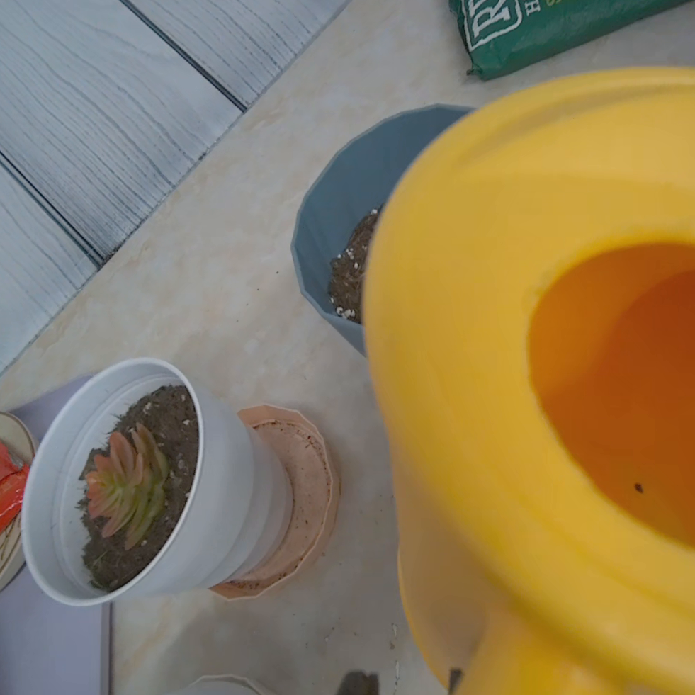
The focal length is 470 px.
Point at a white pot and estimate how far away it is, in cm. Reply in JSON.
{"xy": [234, 521], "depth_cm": 26.8}
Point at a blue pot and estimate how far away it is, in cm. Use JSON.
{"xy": [352, 188], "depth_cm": 29.3}
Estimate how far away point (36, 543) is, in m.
0.268
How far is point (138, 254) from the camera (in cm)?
50.7
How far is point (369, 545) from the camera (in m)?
0.323
